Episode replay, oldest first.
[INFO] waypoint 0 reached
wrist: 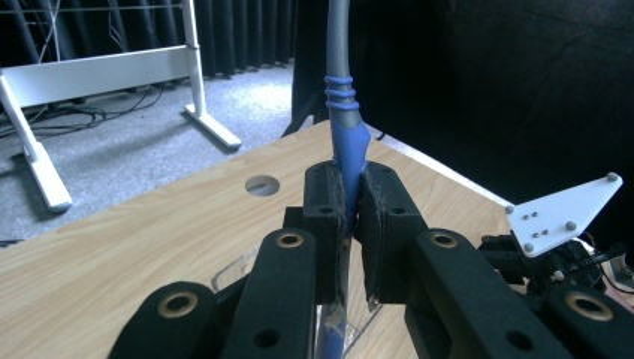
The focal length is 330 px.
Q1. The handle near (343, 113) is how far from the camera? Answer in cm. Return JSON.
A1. {"result_cm": 9.4}

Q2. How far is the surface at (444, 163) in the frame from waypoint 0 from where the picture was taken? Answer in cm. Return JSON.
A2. {"result_cm": 136.2}

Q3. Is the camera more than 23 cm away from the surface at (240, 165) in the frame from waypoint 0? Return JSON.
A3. {"result": true}

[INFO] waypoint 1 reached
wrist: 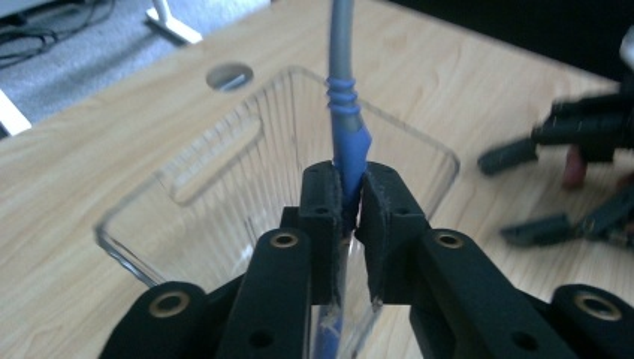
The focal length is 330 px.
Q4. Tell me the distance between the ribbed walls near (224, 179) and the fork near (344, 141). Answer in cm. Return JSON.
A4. {"result_cm": 7.8}

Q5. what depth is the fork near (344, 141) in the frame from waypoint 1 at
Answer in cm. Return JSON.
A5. {"result_cm": 9.7}

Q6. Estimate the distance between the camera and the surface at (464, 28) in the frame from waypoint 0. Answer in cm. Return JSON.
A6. {"result_cm": 111.9}

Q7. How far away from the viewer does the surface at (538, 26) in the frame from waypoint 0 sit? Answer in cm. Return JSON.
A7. {"result_cm": 97.6}

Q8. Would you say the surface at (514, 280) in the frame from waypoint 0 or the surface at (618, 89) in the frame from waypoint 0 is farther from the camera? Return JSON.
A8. {"result": "surface at (618, 89) in the frame from waypoint 0"}

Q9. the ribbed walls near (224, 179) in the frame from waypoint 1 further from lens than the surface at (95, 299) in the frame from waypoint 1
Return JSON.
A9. {"result": false}

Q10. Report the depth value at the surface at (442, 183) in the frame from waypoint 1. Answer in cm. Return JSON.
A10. {"result_cm": 14.0}

